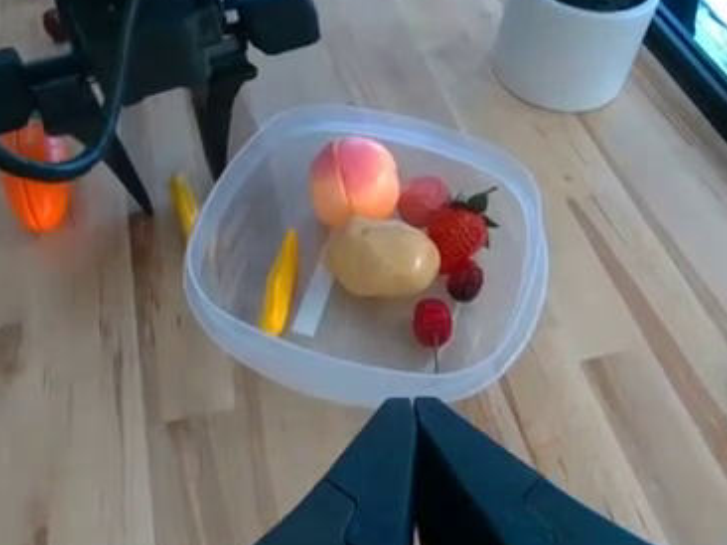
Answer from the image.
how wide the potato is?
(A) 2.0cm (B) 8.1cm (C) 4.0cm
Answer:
(C)
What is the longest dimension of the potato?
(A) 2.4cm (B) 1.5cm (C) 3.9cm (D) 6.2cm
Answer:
(D)
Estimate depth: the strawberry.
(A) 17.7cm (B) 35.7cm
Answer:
(B)
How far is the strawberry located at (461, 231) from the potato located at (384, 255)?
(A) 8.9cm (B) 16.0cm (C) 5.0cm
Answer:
(C)
